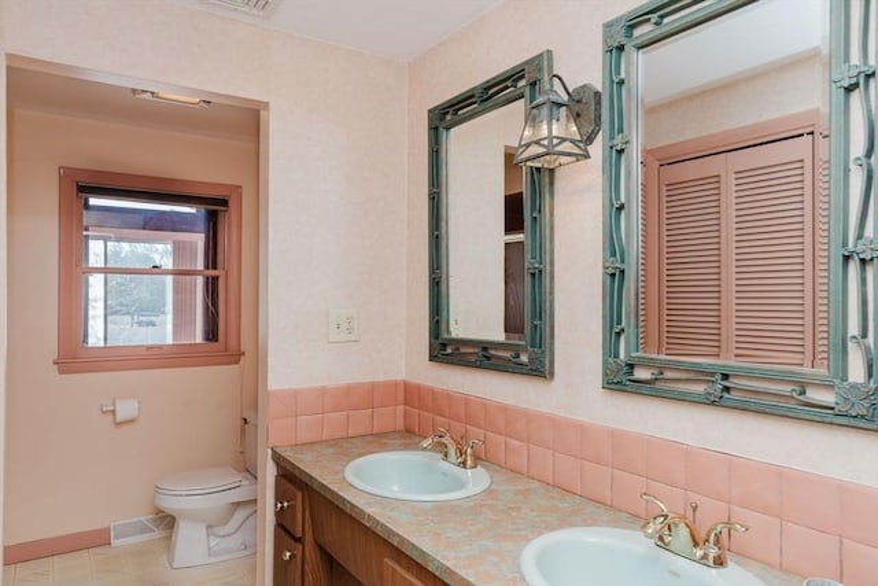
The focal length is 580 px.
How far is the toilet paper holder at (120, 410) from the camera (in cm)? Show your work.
Edges: (100, 411), (139, 406)
Real size ≈ 20.8 cm
Size in pixels = √((139 - 100)² + (411 - 406)²) = 39 px
Distance from the camera = focal length · real size / size in pixels = 580 · 20.8 / 39 = 309.3 cm
